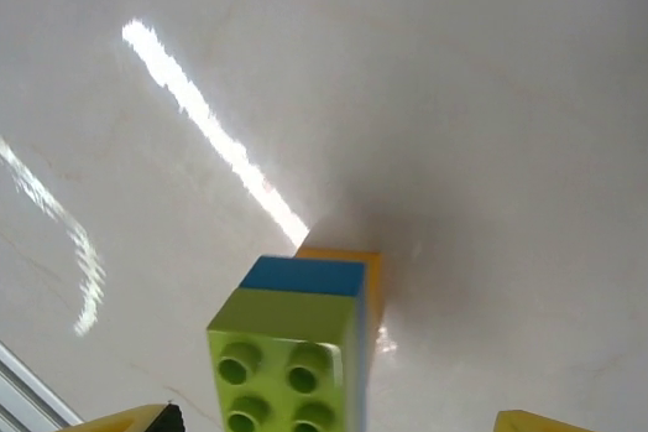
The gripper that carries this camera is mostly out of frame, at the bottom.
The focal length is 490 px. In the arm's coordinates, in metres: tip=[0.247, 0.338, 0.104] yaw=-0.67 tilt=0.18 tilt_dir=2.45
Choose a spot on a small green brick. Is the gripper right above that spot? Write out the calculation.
Small green brick: pixel (285, 350)
Spot straight below the gripper: (349, 367)
Error right in the picture ~ -0.015 m
Error up in the picture ~ 0.004 m
Picture right, in the arm's axes = (cos(yaw), sin(yaw)) = (cos(-0.67), sin(-0.67)) = (0.784, -0.621)
Picture up, in the arm's axes = (-sin(yaw), cos(yaw)) = (0.621, 0.784)
Move = error right * picture right + error up * picture up = -0.015 * (0.784, -0.621) + 0.004 * (0.621, 0.784) = (-0.009, 0.012) m
Target = tip + move = (0.247, 0.338) + (-0.009, 0.012) = (0.238, 0.350) m
Length of the move = sqrt((-0.009)**2 + 0.012**2) = 0.015 m
Lined up (within 0.02 m)? 0.015 < 0.02, so yes
